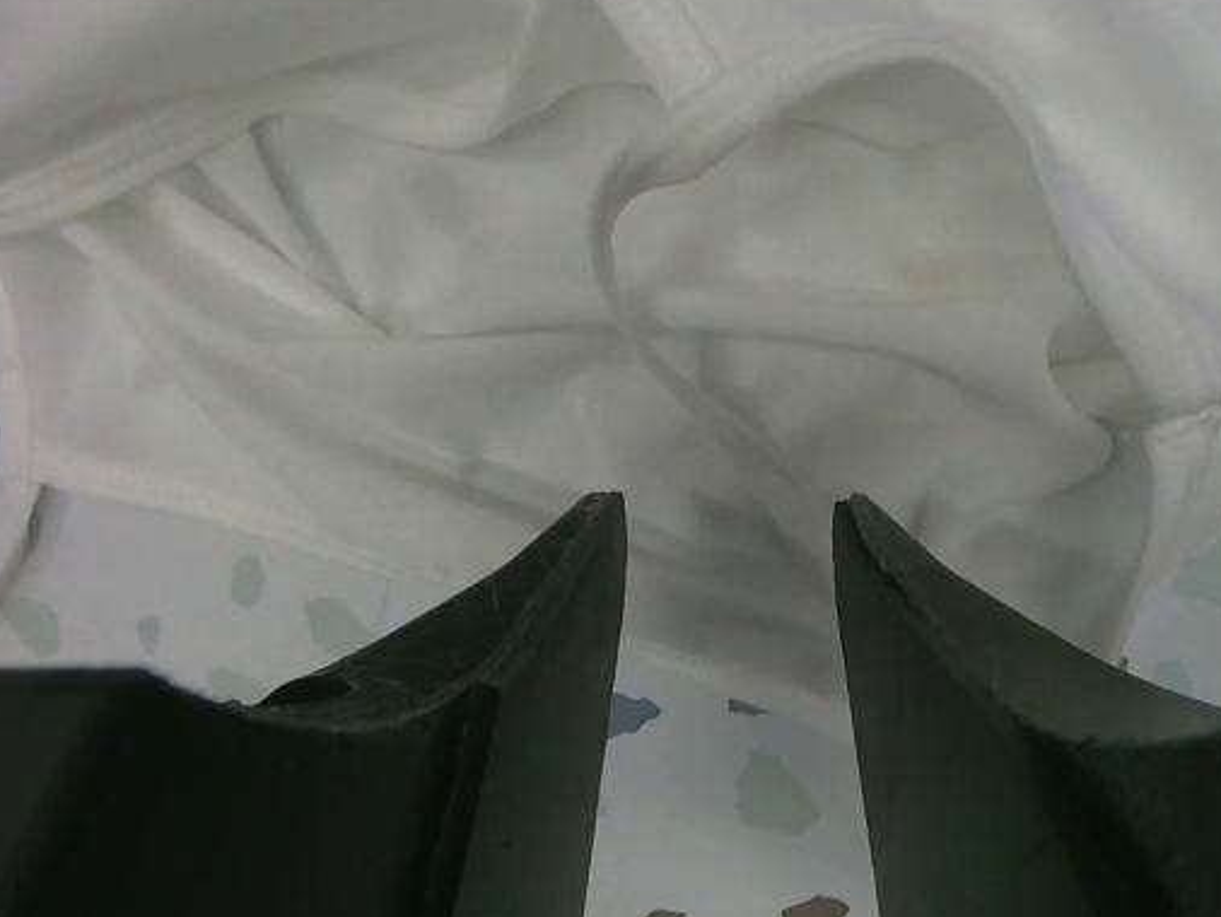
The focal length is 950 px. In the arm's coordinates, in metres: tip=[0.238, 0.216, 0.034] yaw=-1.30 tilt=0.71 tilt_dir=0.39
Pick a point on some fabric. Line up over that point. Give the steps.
Fabric: pixel (1055, 141)
Where the gripper would land: (738, 482)
Offset right in the image ~ 0.043 m
Offset up in the image ~ 0.055 m
Image right, in the arm's axes = (cos(yaw), sin(yaw)) = (cos(-1.30), sin(-1.30)) = (0.267, -0.964)
Image up, in the arm's axes = (-sin(yaw), cos(yaw)) = (0.964, 0.267)
Move = offset right * image right + offset up * image up = 0.043 * (0.267, -0.964) + 0.055 * (0.964, 0.267) = (0.065, -0.027) m
Goal = tip + move = (0.238, 0.216) + (0.065, -0.027) = (0.303, 0.189) m
Length of the move = sqrt(0.065**2 + (-0.027)**2) = 0.070 m
Lined up to begin with (within 0.02 m)? 0.070 >= 0.02, so no
